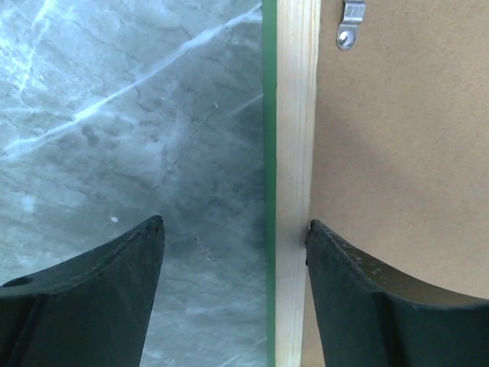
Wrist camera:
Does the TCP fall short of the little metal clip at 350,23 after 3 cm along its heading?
yes
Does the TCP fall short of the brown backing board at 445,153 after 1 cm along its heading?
yes
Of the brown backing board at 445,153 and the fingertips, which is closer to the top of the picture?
the brown backing board at 445,153
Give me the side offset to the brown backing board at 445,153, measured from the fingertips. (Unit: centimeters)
9.5 cm to the right
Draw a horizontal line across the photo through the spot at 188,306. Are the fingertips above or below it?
above
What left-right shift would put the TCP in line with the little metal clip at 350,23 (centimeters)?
4.3 cm to the right
